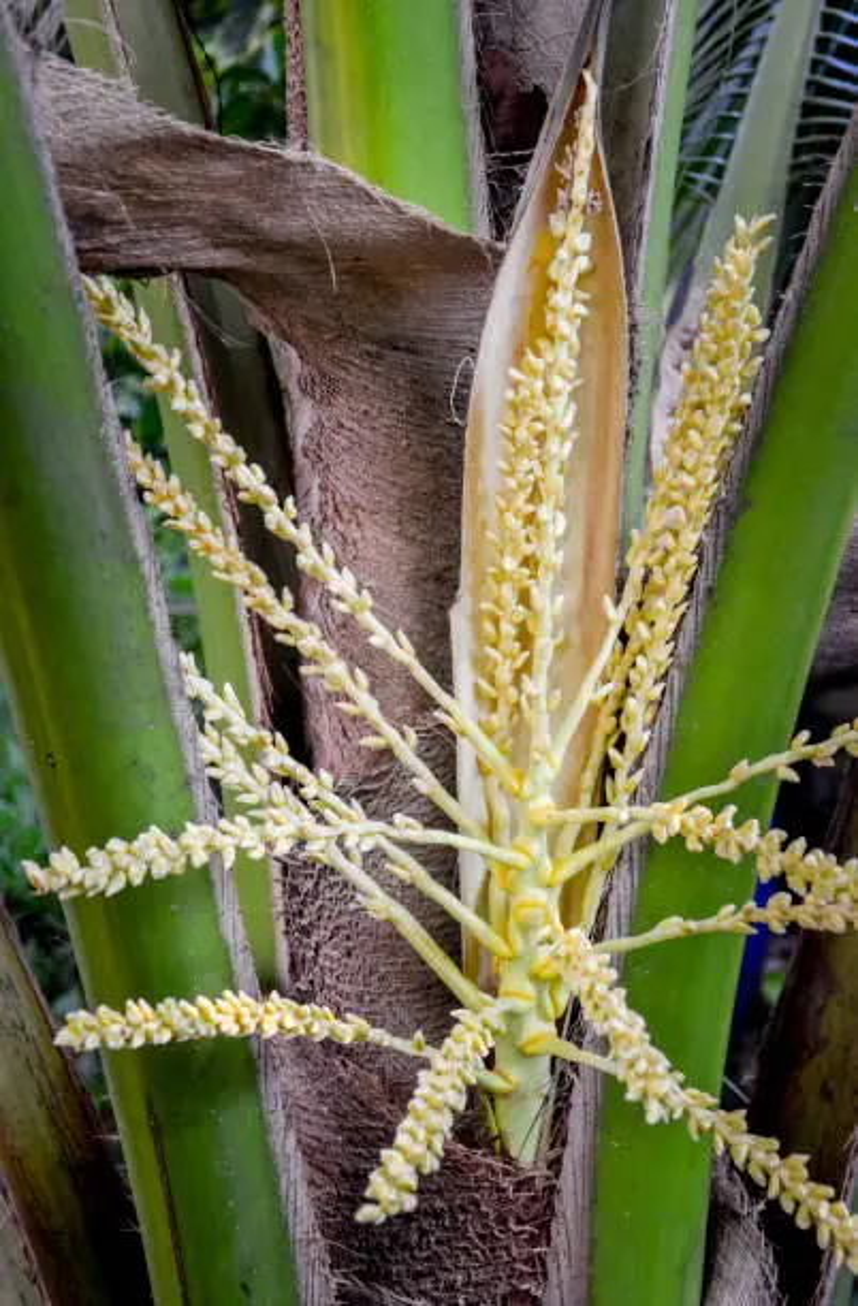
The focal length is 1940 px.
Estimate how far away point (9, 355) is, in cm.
98.3
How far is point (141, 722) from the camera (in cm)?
103.7
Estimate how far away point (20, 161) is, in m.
0.974
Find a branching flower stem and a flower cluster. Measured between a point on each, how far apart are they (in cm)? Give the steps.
Branching flower stem: pixel (280, 513), depth: about 113.1 cm
Flower cluster: pixel (220, 1025), depth: about 104.8 cm
Difference in the image plane: about 28.4 cm
Depth difference = 113.1 - 104.8 = 8.3 cm
Distance = sqrt(difference in the image plane^2 + depth difference^2) = sqrt(28.4^2 + 8.3^2) = 29.6 cm
